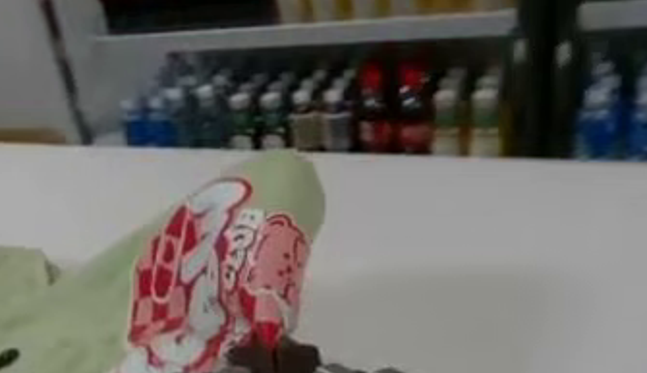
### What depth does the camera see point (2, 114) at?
248.1 cm

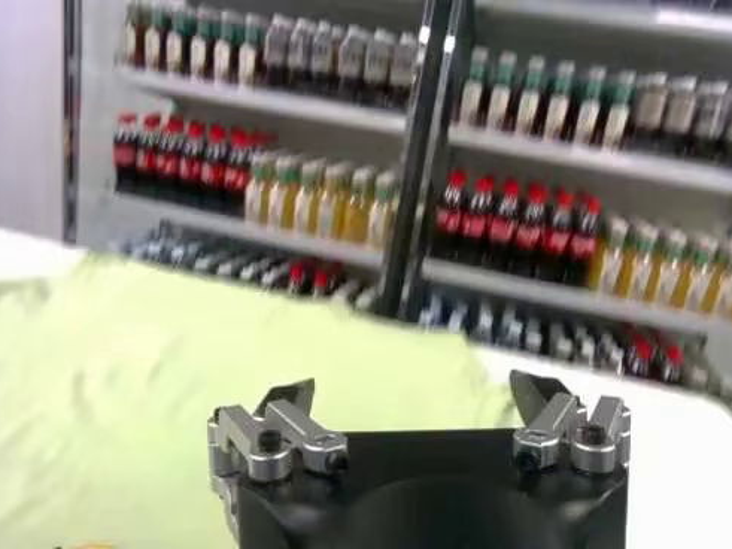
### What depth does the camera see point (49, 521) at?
24.0 cm

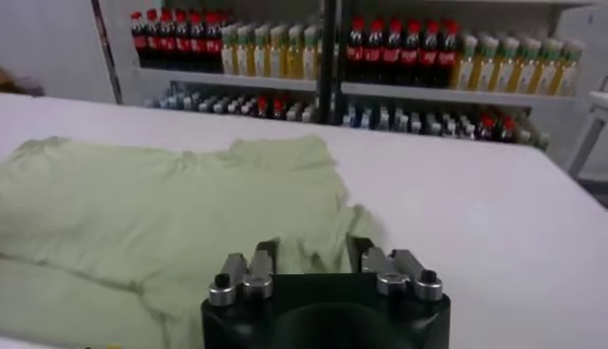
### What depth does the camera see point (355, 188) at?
47.0 cm

